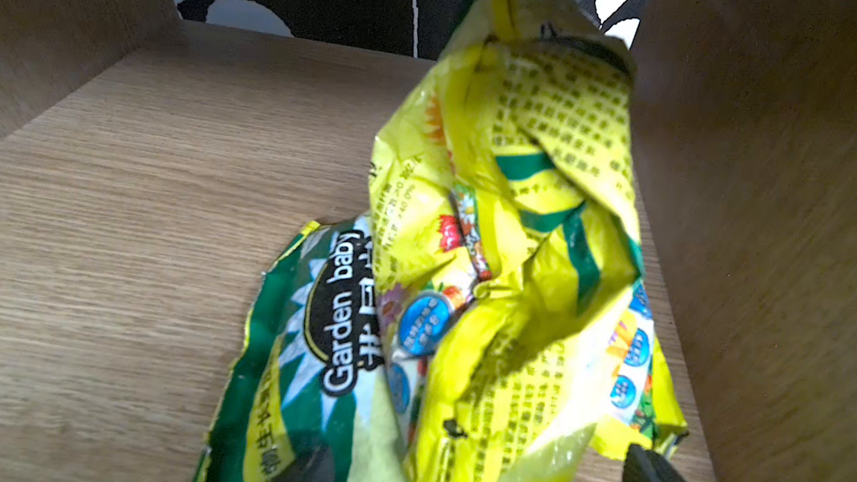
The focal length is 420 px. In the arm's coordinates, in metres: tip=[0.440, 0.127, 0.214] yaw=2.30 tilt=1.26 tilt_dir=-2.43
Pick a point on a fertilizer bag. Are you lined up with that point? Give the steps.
Fertilizer bag: at (496, 264)
Going straight down, the gripper lands at: (475, 467)
Offset right in the picture: about 0.001 m
Offset up in the picture: about 0.024 m
Picture right, in the arm's axes = (cos(yaw), sin(yaw)) = (cos(2.30), sin(2.30)) = (-0.666, 0.746)
Picture up, in the arm's axes = (-sin(yaw), cos(yaw)) = (-0.746, -0.666)
Move = offset right * picture right + offset up * picture up = 0.001 * (-0.666, 0.746) + 0.024 * (-0.746, -0.666) = (-0.019, -0.015) m
Target = tip + move = (0.440, 0.127) + (-0.019, -0.015) = (0.421, 0.112) m
Length of the move = sqrt((-0.019)^2 + (-0.015)^2) = 0.024 m
Lined up (within 0.02 m)? 0.024 >= 0.02, so no
